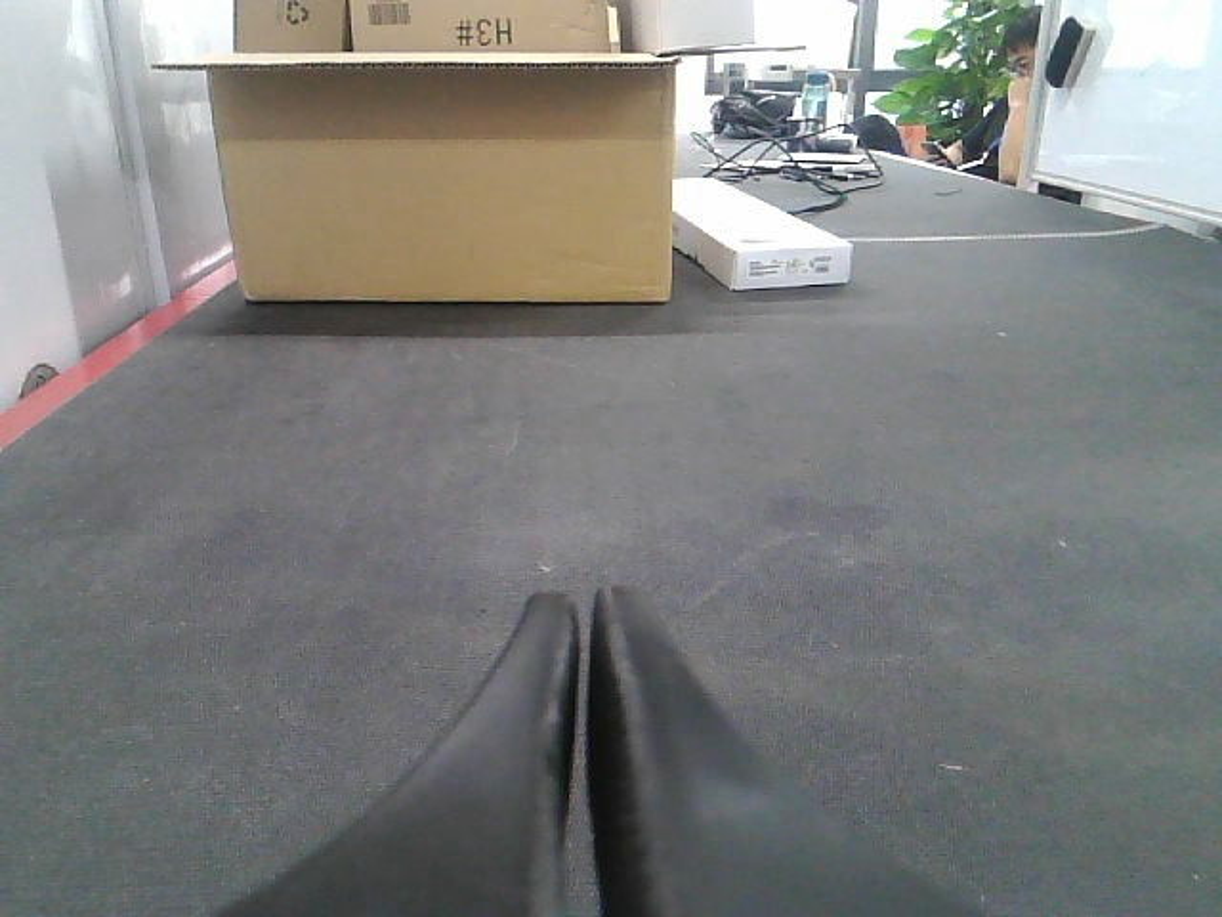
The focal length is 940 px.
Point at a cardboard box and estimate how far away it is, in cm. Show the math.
Location: (388, 176)
Edge pixels: (222, 177), (671, 177)
Apparent size = 671 - 222 = 449 px
Physical size: about 44.5 cm
Depth = focal length * physical size / apparent size = 940 * 44.5 / 449 = 93.2 cm
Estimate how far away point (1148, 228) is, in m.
1.36
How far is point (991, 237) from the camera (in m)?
1.33
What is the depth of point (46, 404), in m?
0.73
